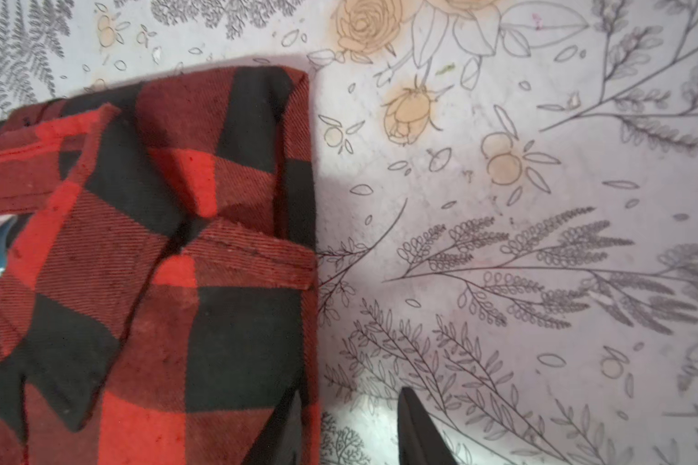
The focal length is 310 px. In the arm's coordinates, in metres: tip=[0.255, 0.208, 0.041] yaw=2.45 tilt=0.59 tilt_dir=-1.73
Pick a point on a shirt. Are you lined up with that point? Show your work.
Shirt: at (109, 369)
Going straight down, the gripper lands at: (368, 371)
Offset right in the picture ≈ -0.078 m
Offset up in the picture ≈ 0.008 m
Picture right, in the arm's axes = (cos(yaw), sin(yaw)) = (cos(2.45), sin(2.45)) = (-0.770, 0.638)
Picture up, in the arm's axes = (-sin(yaw), cos(yaw)) = (-0.638, -0.770)
Move = offset right · picture right + offset up · picture up = -0.078 · (-0.770, 0.638) + 0.008 · (-0.638, -0.770) = (0.055, -0.056) m
Goal = tip + move = (0.255, 0.208) + (0.055, -0.056) = (0.310, 0.152) m
Length of the move = √(0.055² + (-0.056)²) = 0.078 m
Lined up (within 0.02 m)? 0.078 ≥ 0.02, so no
